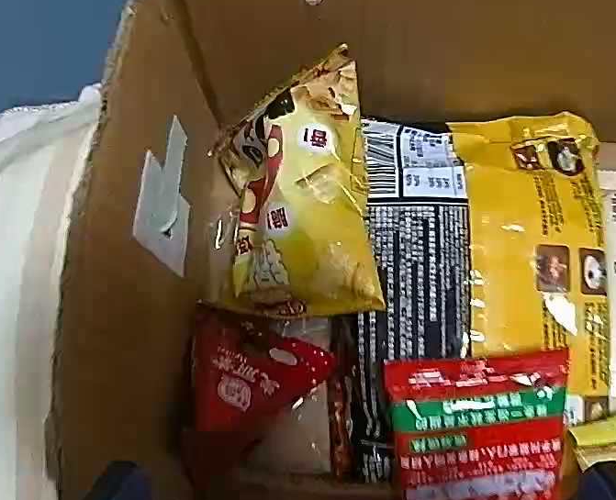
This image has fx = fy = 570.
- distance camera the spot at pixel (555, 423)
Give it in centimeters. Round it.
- approx. 16cm
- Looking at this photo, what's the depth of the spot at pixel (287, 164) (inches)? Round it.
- approx. 7in
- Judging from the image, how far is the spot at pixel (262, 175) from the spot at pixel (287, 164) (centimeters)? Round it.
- approx. 2cm
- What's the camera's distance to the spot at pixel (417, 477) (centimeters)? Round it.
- approx. 16cm
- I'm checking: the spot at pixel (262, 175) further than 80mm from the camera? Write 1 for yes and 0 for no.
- 1
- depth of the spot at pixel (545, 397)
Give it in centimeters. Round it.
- approx. 16cm
